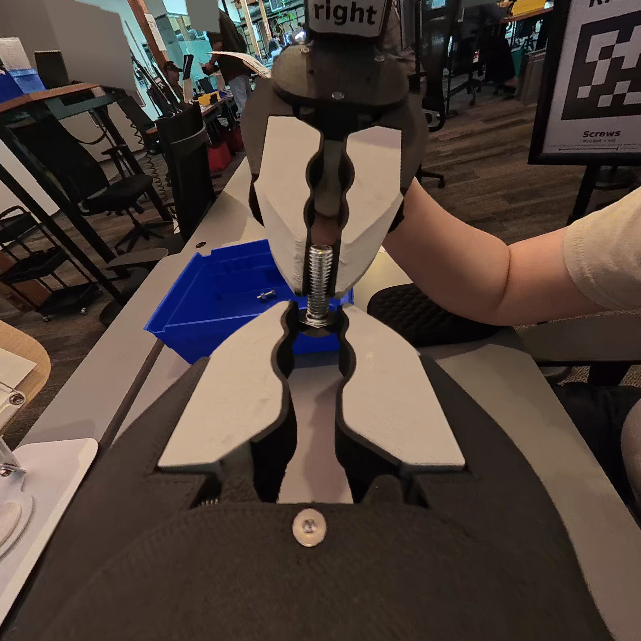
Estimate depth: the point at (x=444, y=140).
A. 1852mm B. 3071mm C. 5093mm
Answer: B
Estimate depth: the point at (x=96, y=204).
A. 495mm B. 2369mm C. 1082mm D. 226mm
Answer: B
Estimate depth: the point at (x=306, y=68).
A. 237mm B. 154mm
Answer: B
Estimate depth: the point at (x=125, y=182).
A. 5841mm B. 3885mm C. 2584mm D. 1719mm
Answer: C
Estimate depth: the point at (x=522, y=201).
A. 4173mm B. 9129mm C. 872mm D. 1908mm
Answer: D
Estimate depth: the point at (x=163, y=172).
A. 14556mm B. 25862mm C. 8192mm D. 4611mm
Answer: D
